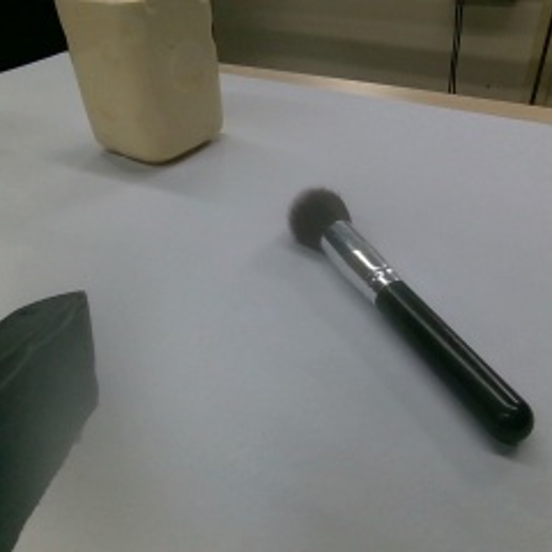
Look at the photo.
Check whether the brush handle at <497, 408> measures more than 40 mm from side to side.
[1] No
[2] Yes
[1] No
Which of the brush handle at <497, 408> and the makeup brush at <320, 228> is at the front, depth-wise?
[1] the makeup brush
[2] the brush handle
[2] the brush handle
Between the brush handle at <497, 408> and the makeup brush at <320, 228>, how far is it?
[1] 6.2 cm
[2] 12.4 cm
[2] 12.4 cm
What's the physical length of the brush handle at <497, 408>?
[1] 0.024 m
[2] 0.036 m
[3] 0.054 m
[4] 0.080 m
[4] 0.080 m
